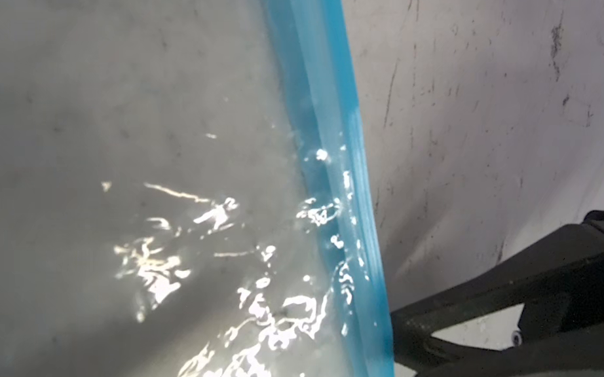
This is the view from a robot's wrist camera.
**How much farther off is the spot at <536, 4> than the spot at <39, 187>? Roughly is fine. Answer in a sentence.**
The additional distance from the camera to the spot at <536, 4>, beyond the spot at <39, 187>, is 0.14 metres.

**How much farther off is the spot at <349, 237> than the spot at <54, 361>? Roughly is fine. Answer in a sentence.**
The additional distance from the camera to the spot at <349, 237>, beyond the spot at <54, 361>, is 0.06 metres.

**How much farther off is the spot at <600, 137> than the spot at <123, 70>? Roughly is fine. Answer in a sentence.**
The additional distance from the camera to the spot at <600, 137>, beyond the spot at <123, 70>, is 0.22 metres.

